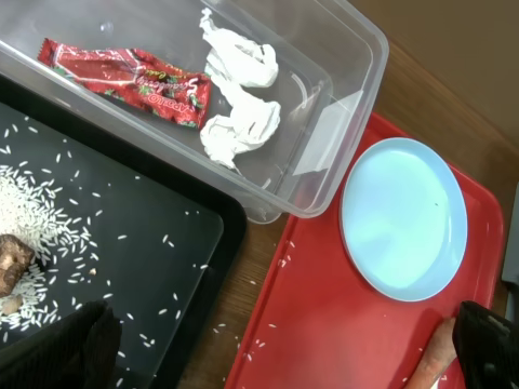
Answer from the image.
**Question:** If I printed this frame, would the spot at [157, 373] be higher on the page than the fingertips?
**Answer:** No.

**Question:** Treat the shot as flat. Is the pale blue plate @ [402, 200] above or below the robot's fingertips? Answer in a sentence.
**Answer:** The pale blue plate @ [402, 200] appears above the robot's fingertips in the shot.

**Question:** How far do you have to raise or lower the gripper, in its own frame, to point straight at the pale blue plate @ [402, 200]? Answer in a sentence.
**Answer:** For the arm to point straight at the pale blue plate @ [402, 200], its up/down shift in the gripper frame is 11.7 cm down.

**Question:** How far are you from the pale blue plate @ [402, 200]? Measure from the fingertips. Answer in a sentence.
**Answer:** Measured at the fingertips, my distance to the pale blue plate @ [402, 200] is 35.3 cm.

